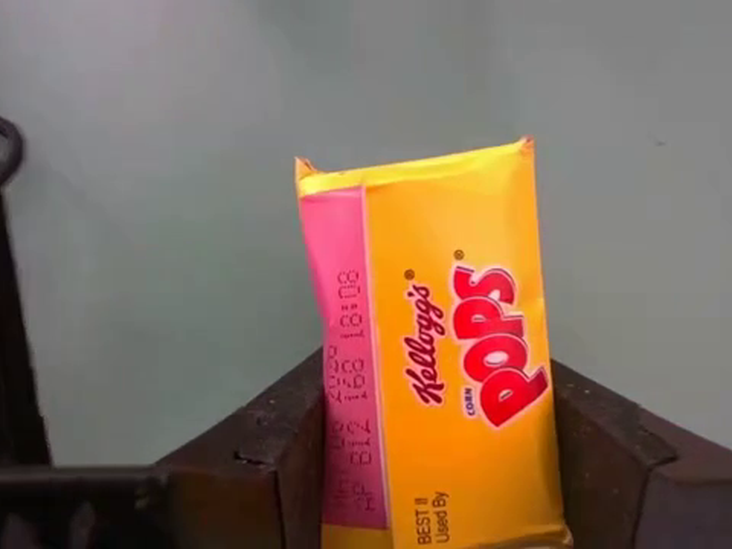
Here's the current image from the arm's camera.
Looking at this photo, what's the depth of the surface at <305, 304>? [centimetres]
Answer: Around 20 centimetres.
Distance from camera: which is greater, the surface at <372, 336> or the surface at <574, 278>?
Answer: The surface at <574, 278>.
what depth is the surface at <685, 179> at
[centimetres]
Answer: Around 20 centimetres.
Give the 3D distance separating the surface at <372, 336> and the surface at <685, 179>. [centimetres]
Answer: Around 18 centimetres.
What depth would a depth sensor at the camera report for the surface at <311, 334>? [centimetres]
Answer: Around 20 centimetres.
